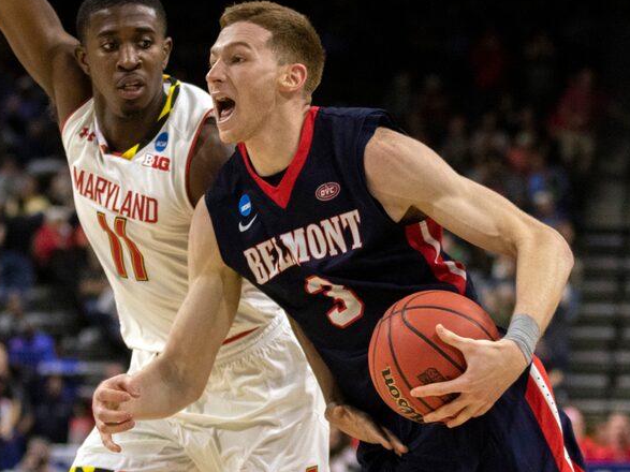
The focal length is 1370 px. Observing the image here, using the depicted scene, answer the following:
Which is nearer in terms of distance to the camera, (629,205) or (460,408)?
(460,408)

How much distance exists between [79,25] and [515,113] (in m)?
14.8

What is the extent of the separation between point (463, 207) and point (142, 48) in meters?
1.42

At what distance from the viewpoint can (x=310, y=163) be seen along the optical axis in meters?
4.13

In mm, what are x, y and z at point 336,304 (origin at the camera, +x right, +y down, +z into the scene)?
(64, 204, 4098)

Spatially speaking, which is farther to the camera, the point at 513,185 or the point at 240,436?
the point at 513,185

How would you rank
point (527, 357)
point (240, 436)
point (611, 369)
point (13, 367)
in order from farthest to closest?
point (611, 369) > point (13, 367) > point (240, 436) > point (527, 357)

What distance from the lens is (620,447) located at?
12.5m

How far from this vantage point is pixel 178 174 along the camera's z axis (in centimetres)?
462

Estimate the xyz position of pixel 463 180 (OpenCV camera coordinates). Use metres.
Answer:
(0.42, -0.16, 3.89)

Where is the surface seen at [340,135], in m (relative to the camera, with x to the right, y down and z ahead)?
(0.08, -0.30, 4.13)

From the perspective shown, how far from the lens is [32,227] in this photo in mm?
16034

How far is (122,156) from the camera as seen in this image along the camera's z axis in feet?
15.5

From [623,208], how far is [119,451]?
14835 mm

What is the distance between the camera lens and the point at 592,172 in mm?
18466

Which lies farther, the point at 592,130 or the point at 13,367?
the point at 592,130

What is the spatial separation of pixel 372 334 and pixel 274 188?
550 mm

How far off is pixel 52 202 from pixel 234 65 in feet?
41.7

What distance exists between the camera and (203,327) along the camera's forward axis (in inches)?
169

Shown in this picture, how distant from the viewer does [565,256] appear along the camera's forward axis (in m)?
3.83

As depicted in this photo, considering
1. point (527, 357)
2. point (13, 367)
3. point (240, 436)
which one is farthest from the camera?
point (13, 367)

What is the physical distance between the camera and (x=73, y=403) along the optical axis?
13.6 meters

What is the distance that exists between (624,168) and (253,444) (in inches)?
593
